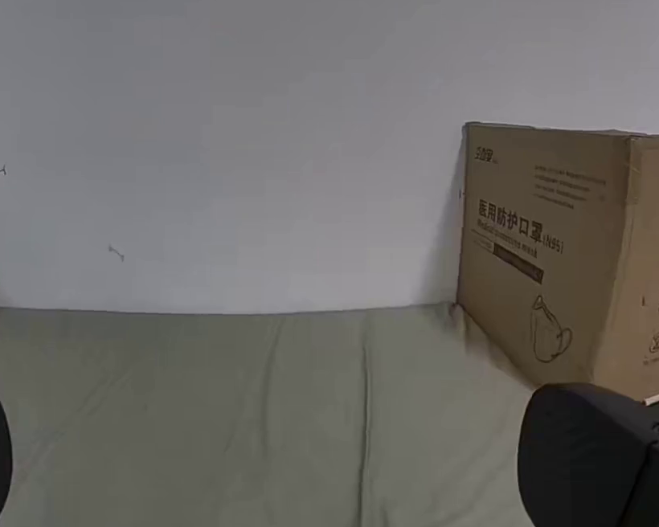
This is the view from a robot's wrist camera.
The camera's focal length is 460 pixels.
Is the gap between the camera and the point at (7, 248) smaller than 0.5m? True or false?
false
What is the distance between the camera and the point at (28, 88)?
It's about 0.924m away.
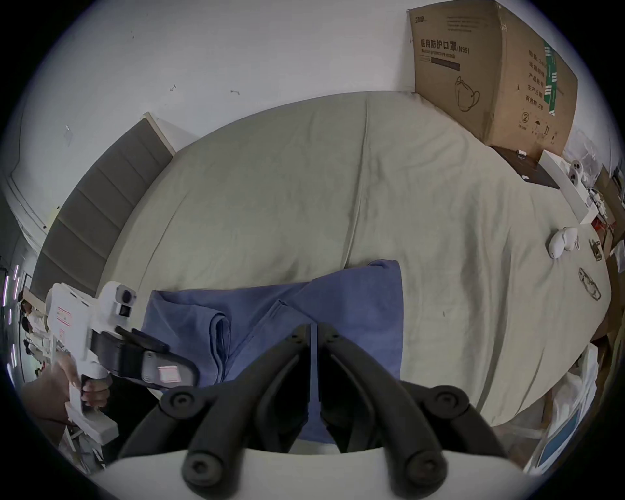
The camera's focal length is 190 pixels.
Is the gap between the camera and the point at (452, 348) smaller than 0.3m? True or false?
true
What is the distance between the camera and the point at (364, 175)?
It's about 0.316m away.
